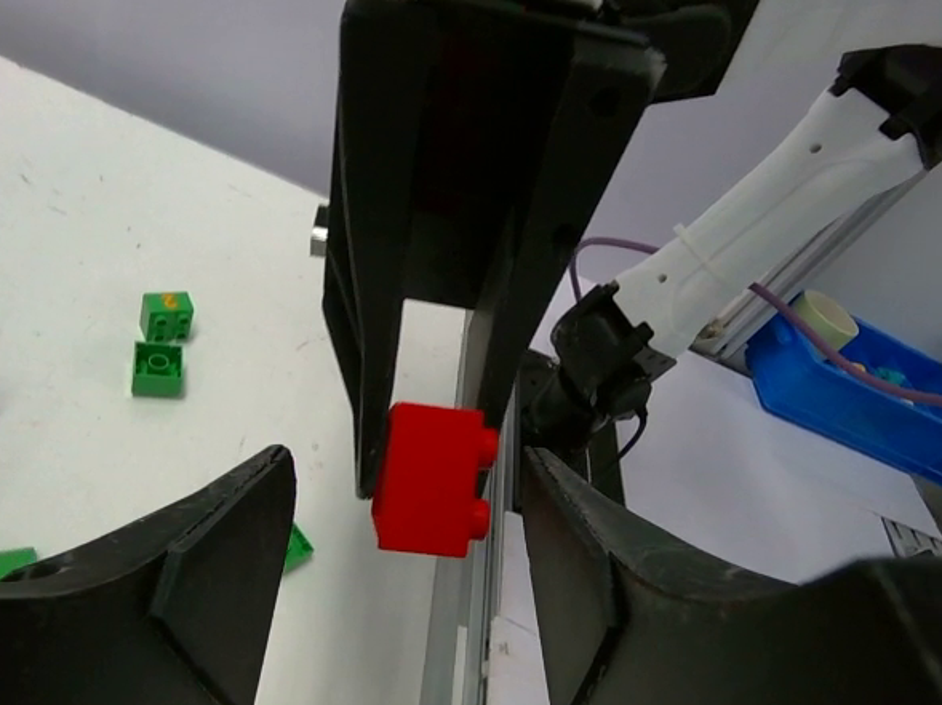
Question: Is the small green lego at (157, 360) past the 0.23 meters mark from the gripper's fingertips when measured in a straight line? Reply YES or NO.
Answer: YES

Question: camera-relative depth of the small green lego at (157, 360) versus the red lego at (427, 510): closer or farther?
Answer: farther

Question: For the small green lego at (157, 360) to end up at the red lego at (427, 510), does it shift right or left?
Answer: right

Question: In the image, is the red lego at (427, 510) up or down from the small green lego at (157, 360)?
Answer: down

